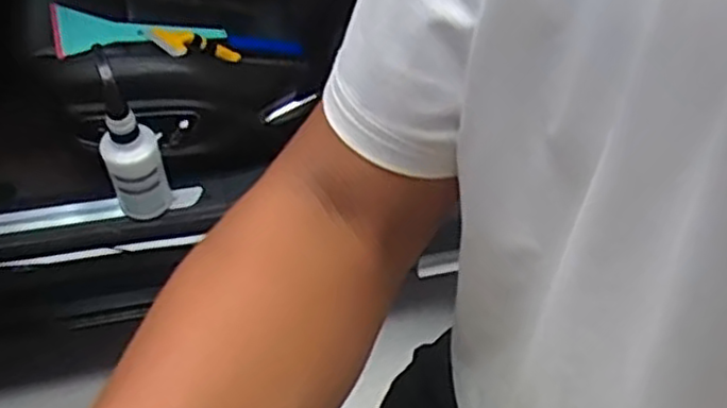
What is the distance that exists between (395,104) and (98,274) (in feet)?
3.714

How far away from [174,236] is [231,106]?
24.0cm

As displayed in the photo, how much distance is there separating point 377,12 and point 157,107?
0.976 m

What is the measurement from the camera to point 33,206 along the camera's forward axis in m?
1.237

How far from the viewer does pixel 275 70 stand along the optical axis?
1.301m

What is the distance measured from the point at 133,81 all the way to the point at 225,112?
6.23 inches

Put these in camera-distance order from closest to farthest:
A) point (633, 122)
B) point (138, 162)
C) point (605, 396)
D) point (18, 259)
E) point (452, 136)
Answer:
point (633, 122), point (605, 396), point (452, 136), point (138, 162), point (18, 259)

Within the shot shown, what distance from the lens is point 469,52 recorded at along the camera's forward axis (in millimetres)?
267

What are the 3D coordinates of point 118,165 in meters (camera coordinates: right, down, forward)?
(-0.360, -0.057, 1.122)

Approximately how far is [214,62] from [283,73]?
0.117 metres

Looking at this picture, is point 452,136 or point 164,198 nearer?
point 452,136

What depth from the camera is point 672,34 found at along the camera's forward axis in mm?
205

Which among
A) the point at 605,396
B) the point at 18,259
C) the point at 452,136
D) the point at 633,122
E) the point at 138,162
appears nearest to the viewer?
the point at 633,122

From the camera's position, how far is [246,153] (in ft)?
4.325

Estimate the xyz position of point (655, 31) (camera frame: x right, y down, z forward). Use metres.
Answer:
(0.081, -0.048, 0.208)

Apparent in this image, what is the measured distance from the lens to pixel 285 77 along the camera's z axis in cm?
130.2

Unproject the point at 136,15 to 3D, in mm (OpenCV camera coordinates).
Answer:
(-385, -320, 1300)

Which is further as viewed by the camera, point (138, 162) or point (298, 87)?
point (298, 87)

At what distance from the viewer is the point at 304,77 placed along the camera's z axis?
1307mm

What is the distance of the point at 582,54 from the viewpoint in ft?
0.801

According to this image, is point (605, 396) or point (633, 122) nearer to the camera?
point (633, 122)

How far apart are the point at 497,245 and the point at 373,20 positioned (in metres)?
0.110

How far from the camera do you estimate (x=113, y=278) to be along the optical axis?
1310 mm
